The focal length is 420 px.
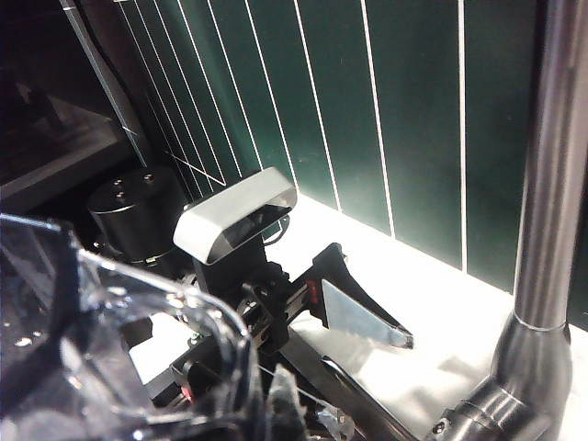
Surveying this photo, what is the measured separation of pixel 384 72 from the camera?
308 millimetres

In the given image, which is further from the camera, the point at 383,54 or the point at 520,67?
the point at 383,54

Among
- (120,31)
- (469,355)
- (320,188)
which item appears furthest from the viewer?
(120,31)

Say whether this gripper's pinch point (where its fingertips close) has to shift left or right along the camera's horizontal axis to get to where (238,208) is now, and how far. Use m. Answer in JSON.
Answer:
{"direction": "left", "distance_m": 0.023}

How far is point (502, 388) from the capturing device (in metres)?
0.232

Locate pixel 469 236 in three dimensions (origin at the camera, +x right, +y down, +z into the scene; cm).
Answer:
(13.3, 1.4, 32.7)

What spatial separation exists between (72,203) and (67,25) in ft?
1.269

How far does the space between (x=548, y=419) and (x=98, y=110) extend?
97.0cm

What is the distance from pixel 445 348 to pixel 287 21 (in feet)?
1.037

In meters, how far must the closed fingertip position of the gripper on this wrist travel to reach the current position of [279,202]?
0.147

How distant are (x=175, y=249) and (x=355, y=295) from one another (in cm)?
12.3

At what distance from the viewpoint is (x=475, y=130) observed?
27.2cm

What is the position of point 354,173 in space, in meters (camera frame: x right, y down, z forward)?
(0.053, -0.045, 0.406)

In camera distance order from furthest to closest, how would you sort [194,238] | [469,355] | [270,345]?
[469,355]
[270,345]
[194,238]

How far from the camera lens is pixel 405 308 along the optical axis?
409 millimetres

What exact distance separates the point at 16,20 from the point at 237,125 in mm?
566

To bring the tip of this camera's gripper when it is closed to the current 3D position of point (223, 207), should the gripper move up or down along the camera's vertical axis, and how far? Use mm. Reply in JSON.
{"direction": "up", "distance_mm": 44}

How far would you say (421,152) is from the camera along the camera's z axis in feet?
1.051

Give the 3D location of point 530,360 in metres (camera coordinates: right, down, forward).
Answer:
(0.117, 0.071, 0.212)

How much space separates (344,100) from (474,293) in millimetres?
199

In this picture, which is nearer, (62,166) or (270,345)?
(270,345)

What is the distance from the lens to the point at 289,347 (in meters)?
0.401

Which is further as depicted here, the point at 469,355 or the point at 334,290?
the point at 469,355

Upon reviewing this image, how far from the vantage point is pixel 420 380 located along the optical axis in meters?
0.346

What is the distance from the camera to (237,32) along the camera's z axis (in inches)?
17.35

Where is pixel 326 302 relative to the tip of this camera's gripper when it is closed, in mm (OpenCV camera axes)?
(28, 22, 202)

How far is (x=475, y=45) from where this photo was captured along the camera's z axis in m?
0.242
